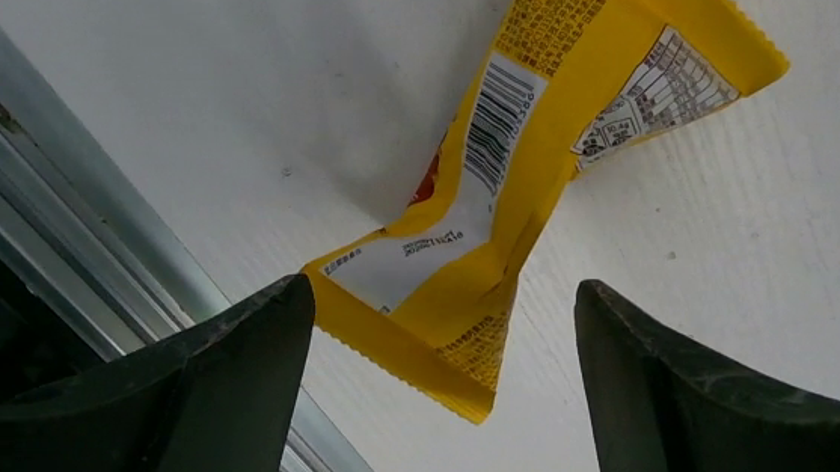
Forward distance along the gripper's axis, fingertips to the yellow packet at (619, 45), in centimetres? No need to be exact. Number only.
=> 4
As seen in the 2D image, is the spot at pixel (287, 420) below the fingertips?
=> yes
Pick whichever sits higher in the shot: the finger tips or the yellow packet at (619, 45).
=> the yellow packet at (619, 45)
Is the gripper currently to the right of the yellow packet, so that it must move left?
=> no
